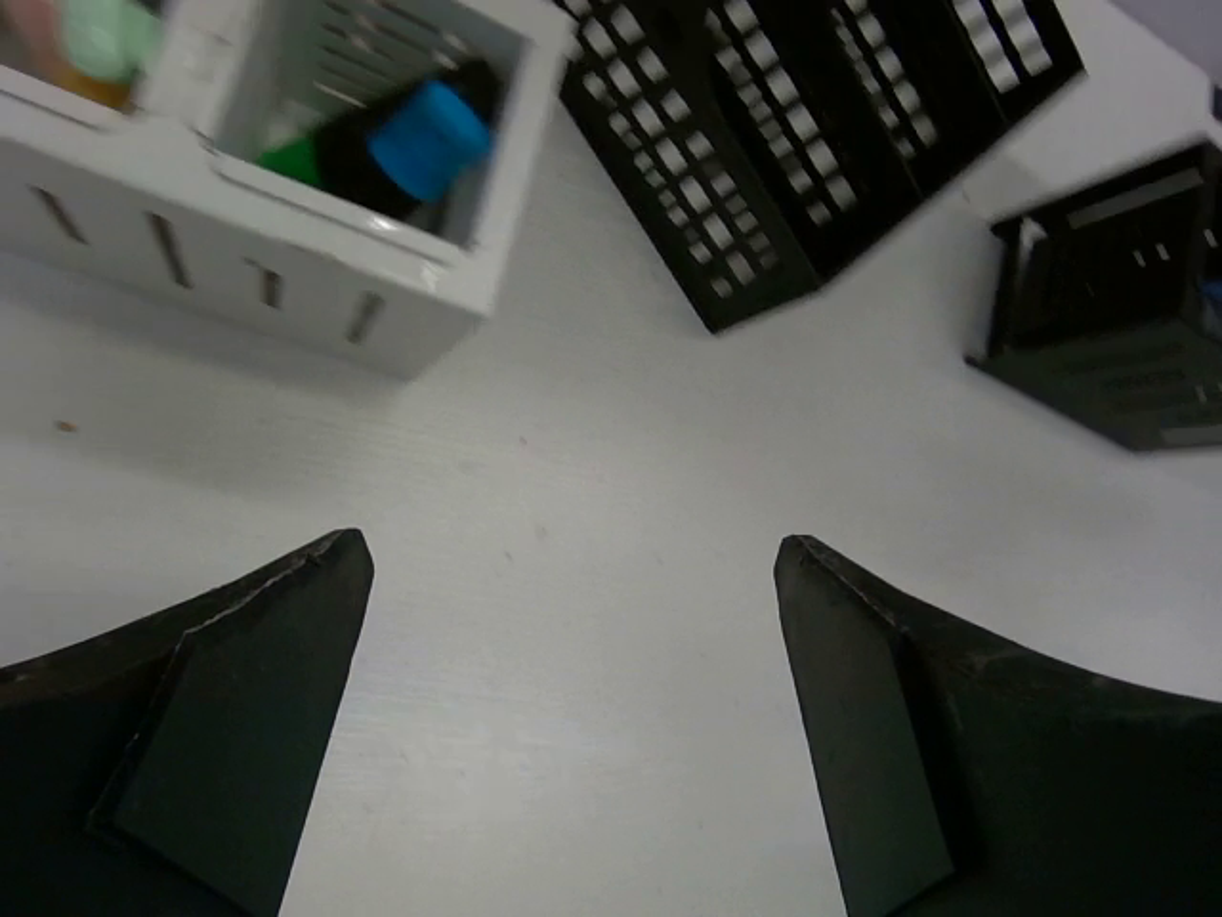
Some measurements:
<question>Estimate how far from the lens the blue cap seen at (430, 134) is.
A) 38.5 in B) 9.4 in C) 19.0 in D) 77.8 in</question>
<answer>B)</answer>
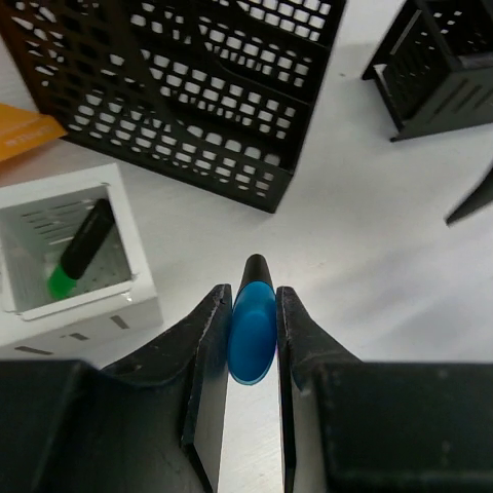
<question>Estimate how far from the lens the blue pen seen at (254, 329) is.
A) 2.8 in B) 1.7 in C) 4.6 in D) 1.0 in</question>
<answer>C)</answer>
